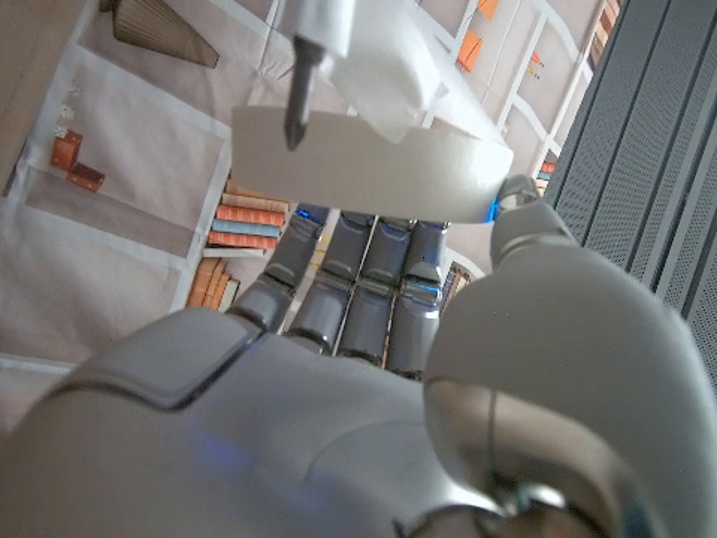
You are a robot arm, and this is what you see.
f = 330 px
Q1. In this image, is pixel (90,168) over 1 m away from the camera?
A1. No

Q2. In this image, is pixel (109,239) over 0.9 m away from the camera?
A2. No

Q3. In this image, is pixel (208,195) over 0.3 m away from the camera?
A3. Yes

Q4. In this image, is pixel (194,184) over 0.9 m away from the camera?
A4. No

